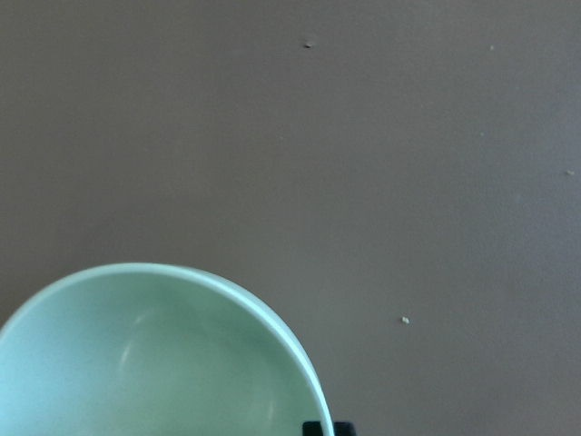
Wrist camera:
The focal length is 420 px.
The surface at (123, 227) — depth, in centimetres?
~20.5 cm
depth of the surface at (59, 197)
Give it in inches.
~8.2 in
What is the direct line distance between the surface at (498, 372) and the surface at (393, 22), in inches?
~6.5 in
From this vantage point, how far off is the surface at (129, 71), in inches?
~8.0 in
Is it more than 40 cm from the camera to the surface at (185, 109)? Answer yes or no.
No
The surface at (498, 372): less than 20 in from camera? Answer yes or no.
Yes
